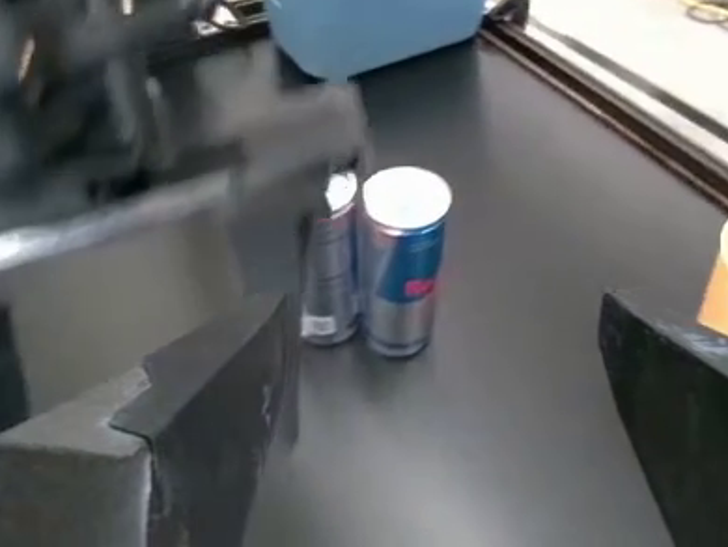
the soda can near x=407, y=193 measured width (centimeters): 4.8
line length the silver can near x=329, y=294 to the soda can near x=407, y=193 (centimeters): 9.4
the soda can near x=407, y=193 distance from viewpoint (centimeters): 36.8
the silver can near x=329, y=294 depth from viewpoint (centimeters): 41.0
